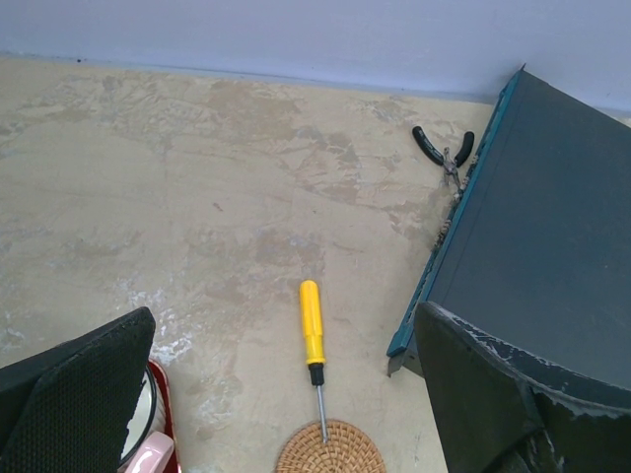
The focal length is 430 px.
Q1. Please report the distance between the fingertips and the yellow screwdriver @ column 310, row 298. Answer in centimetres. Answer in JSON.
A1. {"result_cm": 26.4}

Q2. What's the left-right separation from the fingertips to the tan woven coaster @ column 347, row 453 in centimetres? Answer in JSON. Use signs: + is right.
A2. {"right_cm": 4.1}

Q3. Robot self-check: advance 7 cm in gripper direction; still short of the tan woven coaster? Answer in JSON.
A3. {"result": false}

